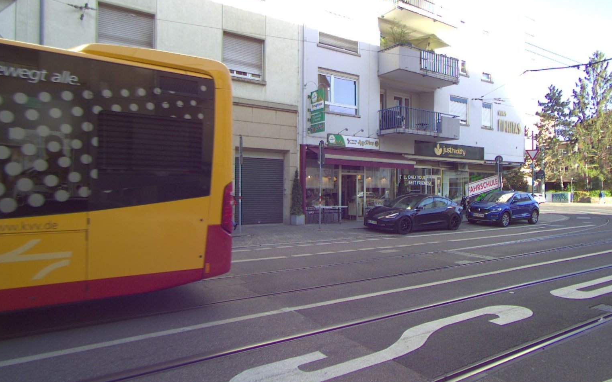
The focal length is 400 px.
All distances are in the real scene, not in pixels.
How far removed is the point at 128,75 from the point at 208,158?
4.20 feet

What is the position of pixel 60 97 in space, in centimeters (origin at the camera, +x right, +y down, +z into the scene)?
(-248, -91, 403)

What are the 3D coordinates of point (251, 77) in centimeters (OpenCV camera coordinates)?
(-72, -145, 525)

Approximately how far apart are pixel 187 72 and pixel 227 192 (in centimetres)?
148

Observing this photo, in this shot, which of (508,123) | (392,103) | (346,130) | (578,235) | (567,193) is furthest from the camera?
(567,193)

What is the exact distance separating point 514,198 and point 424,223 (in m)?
5.87

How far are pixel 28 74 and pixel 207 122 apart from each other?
73.0 inches

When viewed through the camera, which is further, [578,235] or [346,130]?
[346,130]

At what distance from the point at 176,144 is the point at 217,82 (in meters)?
0.90

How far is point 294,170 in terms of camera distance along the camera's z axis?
16392 millimetres

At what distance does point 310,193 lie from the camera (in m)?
18.0

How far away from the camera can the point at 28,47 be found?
12.7 feet

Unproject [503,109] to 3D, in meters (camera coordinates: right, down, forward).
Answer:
(12.59, -4.97, 24.81)

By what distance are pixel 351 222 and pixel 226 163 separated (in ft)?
37.8

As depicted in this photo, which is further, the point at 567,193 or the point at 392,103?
the point at 567,193

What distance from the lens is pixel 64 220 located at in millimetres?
4050

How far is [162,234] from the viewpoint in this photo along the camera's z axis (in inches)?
181

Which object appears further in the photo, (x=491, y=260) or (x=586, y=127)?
(x=586, y=127)

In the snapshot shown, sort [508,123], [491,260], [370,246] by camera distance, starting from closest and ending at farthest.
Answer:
1. [491,260]
2. [370,246]
3. [508,123]

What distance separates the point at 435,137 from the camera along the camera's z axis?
21.0 meters

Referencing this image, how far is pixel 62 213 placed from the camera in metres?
4.08

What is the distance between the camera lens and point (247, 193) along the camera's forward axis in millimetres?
5186

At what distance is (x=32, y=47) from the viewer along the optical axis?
12.8 feet
